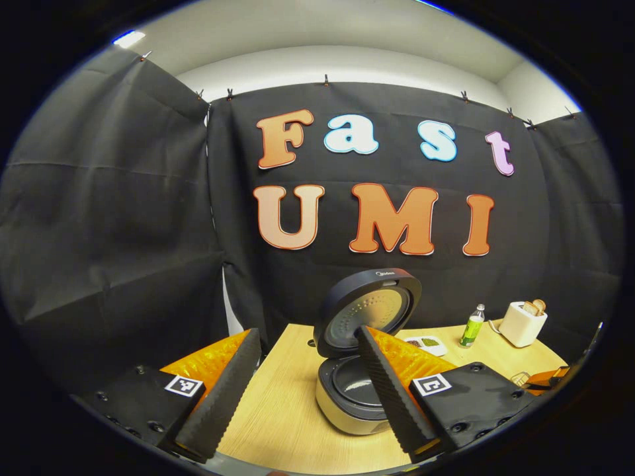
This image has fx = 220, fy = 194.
Question: Check whether the spot at pixel (425, 330) lies at a greater depth than the spot at pixel (163, 339).
Options: No | Yes
Answer: Yes

Question: the spot at pixel (142, 287) vs the spot at pixel (225, 248), which is further away
Options: the spot at pixel (225, 248) | the spot at pixel (142, 287)
Answer: the spot at pixel (225, 248)

Question: At what distance from the camera does the spot at pixel (327, 130) appear?
Options: 305 mm | 602 mm | 847 mm | 428 mm
Answer: 847 mm

Question: depth from camera for the spot at pixel (225, 285)
Options: 1866 mm | 3367 mm | 1034 mm
Answer: 1034 mm

Question: What's the camera's distance to the spot at pixel (340, 315)?
Options: 914 mm | 373 mm | 584 mm | 238 mm
Answer: 373 mm

